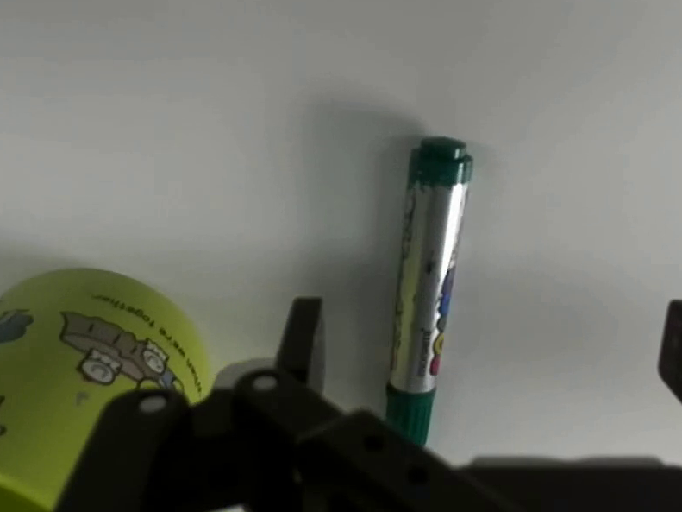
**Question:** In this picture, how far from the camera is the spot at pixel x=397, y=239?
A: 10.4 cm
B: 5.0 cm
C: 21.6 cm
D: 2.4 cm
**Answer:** C

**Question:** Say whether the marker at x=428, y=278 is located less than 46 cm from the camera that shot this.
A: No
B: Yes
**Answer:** B

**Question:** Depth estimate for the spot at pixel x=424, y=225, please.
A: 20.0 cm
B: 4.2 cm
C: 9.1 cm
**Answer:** A

